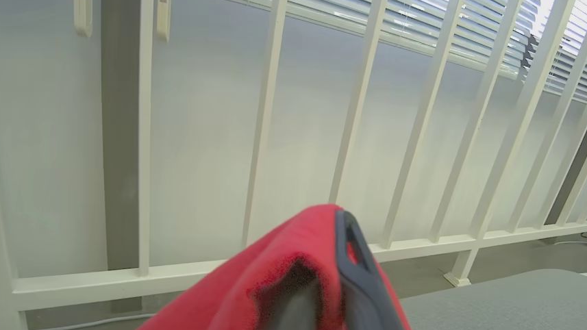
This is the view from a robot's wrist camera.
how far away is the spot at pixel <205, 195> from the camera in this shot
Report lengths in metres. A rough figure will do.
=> The spot at pixel <205, 195> sits about 0.84 m away.
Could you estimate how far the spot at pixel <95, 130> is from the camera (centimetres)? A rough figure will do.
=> Approximately 72 cm.
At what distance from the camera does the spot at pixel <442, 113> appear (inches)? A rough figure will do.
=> Around 33 in.
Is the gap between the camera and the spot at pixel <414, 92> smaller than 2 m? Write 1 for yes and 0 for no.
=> 1
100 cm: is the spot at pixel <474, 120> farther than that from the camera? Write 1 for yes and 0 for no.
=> 0
